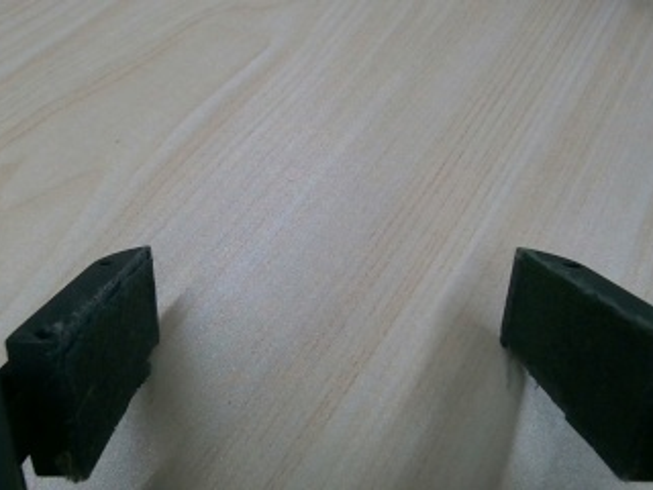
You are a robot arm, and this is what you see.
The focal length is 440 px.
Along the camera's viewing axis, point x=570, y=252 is 12.1 centimetres out.
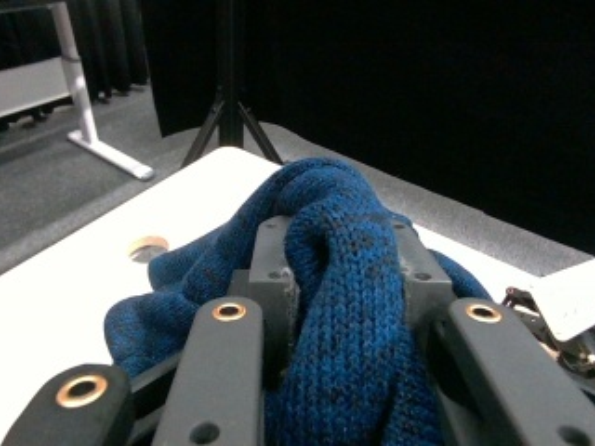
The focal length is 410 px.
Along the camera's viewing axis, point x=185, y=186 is 56.7 centimetres out.
